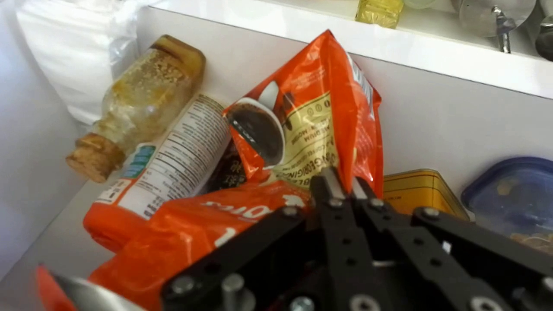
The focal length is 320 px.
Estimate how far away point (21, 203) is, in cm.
30.0
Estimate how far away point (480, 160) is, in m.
0.23
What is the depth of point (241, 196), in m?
0.17
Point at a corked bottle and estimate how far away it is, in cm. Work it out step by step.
Location: (148, 95)
Edge pixels: (82, 173), (191, 46)
Span in pixels = √((191 - 82)² + (173 - 46)²) = 167 px
True span ≈ 11.7 cm
Depth = focal length × true span / span in pixels = 320 × 11.7 / 167 = 22.4 cm
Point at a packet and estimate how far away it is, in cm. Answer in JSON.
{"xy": [306, 128], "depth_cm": 17.1}
